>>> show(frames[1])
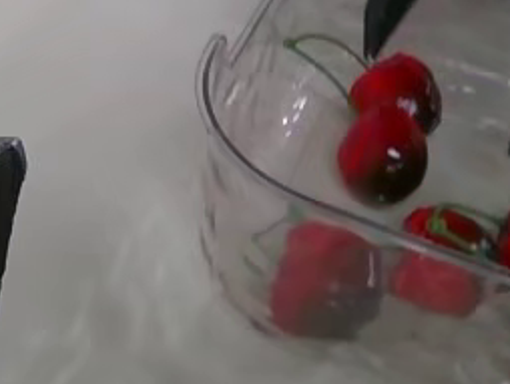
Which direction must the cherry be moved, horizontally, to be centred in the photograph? left
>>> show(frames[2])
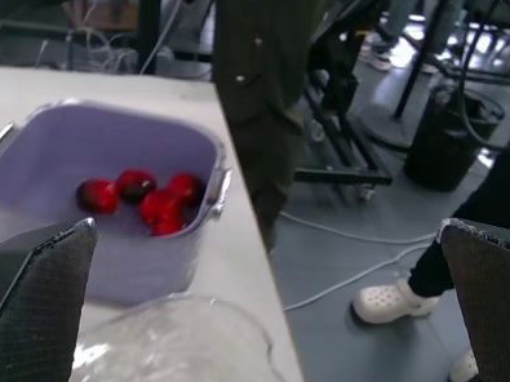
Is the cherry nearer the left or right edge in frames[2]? left
